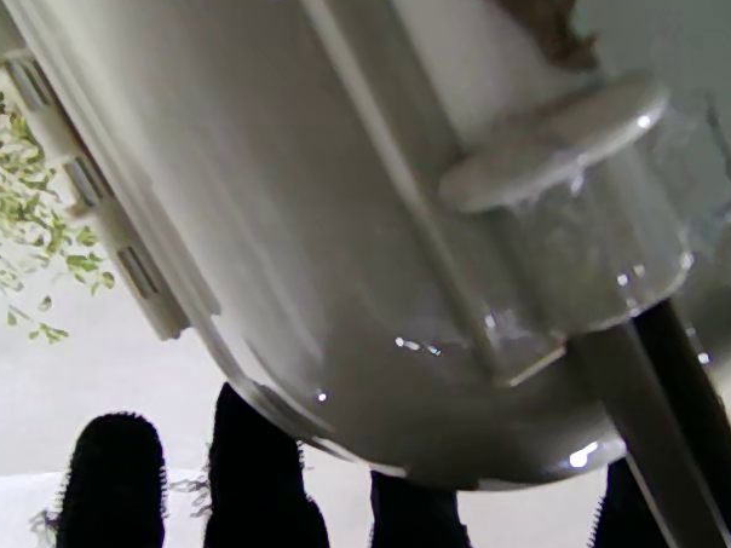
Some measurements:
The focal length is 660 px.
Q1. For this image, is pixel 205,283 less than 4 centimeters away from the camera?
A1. No.

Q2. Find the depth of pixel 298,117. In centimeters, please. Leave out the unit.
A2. 6.6

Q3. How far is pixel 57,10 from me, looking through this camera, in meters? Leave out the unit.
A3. 0.070

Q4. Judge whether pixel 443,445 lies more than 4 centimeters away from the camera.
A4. Yes.

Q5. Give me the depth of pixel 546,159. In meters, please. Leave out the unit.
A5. 0.064

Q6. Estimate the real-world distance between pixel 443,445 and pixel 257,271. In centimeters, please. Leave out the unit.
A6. 2.9

